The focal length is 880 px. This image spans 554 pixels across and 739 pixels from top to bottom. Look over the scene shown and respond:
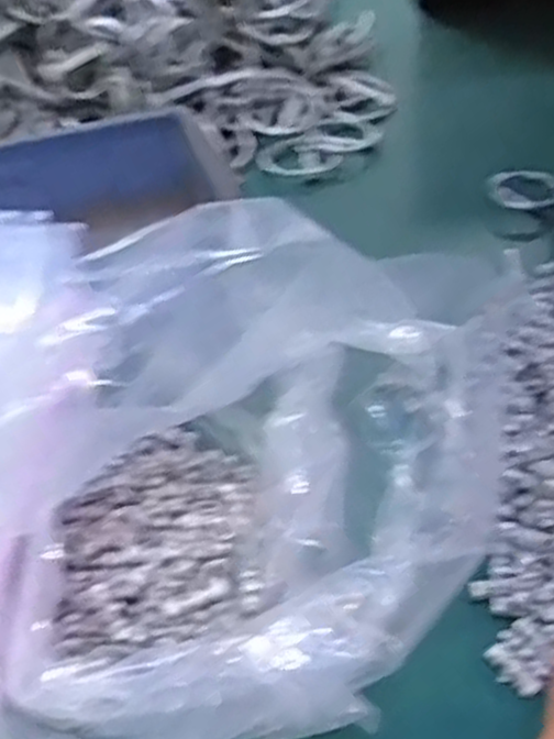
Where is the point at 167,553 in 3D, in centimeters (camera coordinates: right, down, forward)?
(-5.3, 9.0, 42.6)

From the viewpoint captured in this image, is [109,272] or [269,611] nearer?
[269,611]

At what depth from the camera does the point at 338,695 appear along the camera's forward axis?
1.258ft

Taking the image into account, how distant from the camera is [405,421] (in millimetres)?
481

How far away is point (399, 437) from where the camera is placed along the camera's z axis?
1.574ft

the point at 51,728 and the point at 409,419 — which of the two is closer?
the point at 51,728

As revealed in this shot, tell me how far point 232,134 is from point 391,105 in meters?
0.147

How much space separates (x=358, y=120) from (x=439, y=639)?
51.7cm

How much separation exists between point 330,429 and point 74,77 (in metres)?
0.485

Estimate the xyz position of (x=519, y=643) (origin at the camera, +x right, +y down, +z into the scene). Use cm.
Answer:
(12.1, 13.7, 41.9)

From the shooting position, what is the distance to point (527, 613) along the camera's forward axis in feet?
1.412

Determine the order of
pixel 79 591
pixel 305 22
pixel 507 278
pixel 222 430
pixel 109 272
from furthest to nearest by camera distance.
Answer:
pixel 305 22
pixel 507 278
pixel 222 430
pixel 109 272
pixel 79 591

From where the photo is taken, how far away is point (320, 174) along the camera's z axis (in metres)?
0.766

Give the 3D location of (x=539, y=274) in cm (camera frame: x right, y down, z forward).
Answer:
(18.9, -6.8, 62.6)

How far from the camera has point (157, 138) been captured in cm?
71.7

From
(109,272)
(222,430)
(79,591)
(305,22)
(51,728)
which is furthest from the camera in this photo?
(305,22)

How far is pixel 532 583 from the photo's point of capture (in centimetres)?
44.0

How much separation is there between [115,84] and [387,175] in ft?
0.783

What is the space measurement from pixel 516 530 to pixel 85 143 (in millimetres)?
441

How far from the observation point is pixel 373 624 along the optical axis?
1.260ft

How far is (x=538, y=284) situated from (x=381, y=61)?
38.2 cm

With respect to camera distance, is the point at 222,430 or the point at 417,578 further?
the point at 222,430

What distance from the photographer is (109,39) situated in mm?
779
